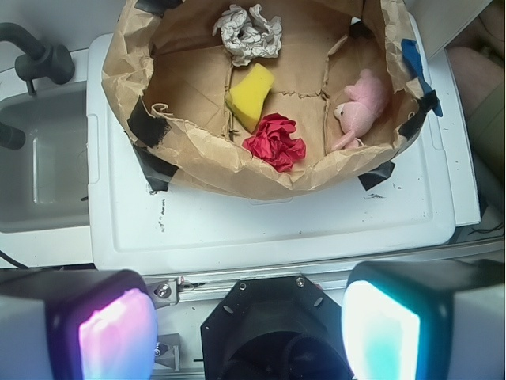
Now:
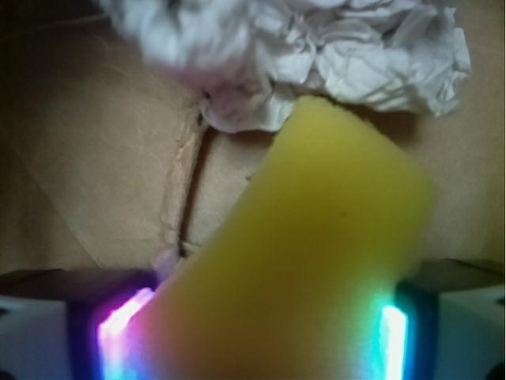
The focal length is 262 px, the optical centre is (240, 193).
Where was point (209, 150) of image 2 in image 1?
[233, 70]
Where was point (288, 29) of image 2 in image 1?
[245, 46]
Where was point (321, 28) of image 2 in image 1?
[251, 45]
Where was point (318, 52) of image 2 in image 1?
[251, 49]
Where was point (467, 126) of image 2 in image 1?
[287, 60]
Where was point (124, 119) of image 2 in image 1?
[212, 68]
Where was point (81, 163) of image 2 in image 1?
[203, 79]
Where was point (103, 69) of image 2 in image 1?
[205, 58]
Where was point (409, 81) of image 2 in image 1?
[267, 52]
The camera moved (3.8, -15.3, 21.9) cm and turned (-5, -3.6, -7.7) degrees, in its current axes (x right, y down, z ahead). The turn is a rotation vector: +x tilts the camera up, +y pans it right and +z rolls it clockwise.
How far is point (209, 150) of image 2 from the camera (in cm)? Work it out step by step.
Same point in image 1: (233, 70)
Lens distortion: small
Without the rotation = (233, 70) rotated by (5, 3.6, 7.7) degrees = (268, 42)
Disparity in y = 42 - 150 = -108 px
Pixels from centre = 42 - 193 = -151 px
Depth = (focal length × move down - pixels from centre × move ahead) / disparity = (262 × (-15.3) - (-151) × 21.9) / (-108) = (-4008.6 - (-3306.9)) / (-108) = -701.7 / (-108) = 6.5 cm
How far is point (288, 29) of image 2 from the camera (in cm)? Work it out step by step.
Same point in image 1: (245, 46)
Lens distortion: too large to triangulate
Depth by eye ≈ 4.4 cm
